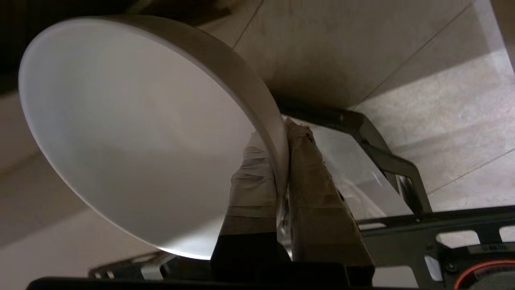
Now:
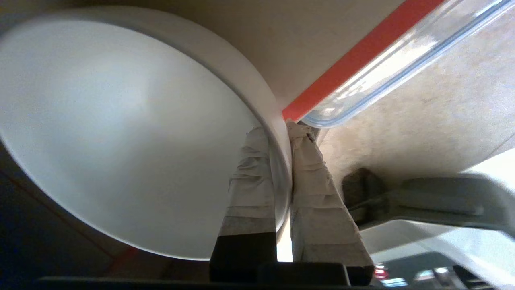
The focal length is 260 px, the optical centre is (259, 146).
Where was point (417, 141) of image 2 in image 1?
[315, 70]
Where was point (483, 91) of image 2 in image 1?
[375, 25]
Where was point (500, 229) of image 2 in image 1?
[350, 131]
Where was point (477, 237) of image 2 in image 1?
[331, 136]
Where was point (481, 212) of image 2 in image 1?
[341, 118]
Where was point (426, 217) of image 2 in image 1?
[293, 112]
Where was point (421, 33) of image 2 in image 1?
out of view
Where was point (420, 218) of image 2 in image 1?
[287, 112]
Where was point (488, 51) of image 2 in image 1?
out of view
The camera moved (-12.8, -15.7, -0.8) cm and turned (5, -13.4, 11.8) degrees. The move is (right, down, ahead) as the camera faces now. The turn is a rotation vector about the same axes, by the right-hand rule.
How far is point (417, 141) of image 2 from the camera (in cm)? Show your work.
In image 1: (315, 70)
Lens distortion: small
With the camera's turn undone = (315, 70) rotated by (-5, 13.4, -11.8) degrees = (365, 73)
Parallax in y = 73 − 141 = -68 px
Pixels from centre = 73 − 146 = -73 px
Depth = (focal length × move down − pixels from centre × move ahead) ÷ parallax = (260 × (-15.7) − (-73) × (-0.8)) ÷ (-68) = (-4082 − 58.4) ÷ (-68) = -4140.4 ÷ (-68) = 60.9 cm
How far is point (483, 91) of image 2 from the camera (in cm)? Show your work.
In image 1: (375, 25)
Lens distortion: small
With the camera's turn undone = (375, 25) rotated by (-5, 13.4, -11.8) degrees = (421, 9)
Parallax in y = 9 − 91 = -82 px
Pixels from centre = 9 − 146 = -137 px
Depth = (focal length × move down − pixels from centre × move ahead) ÷ parallax = (260 × (-15.7) − (-137) × (-0.8)) ÷ (-82) = (-4082 − 109.6) ÷ (-82) = -4191.6 ÷ (-82) = 51.1 cm
